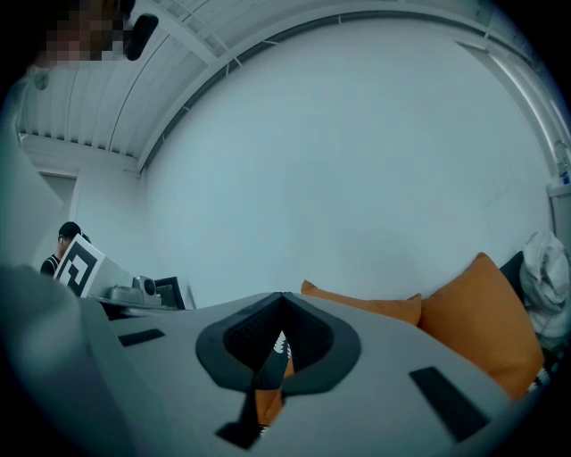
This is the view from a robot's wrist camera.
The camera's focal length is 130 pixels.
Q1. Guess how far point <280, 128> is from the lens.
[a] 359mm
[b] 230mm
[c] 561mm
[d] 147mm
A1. c

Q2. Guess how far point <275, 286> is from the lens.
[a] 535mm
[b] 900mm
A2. a

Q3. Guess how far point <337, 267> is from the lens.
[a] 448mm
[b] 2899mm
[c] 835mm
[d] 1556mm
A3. a

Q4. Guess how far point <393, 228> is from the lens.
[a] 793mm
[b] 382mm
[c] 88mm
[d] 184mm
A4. b

